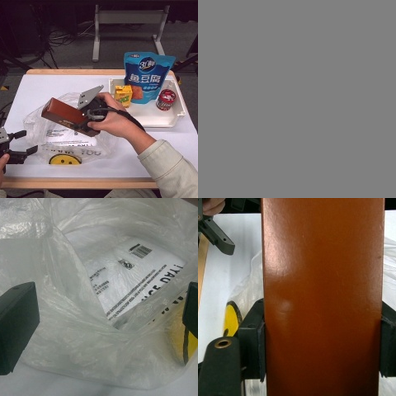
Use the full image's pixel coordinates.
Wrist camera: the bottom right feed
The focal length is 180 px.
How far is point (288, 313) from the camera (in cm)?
7.4
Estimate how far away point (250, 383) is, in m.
0.188
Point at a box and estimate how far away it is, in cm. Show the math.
Location: (322, 297)
Opposite edges: (264, 297), (381, 297)
Size in pixels = 381 - 264 = 117 px
Physical size ≈ 4.8 cm
Depth = focal length * physical size / size in pixels = 180 * 4.8 / 117 = 7.4 cm
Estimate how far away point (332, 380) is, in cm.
7.7
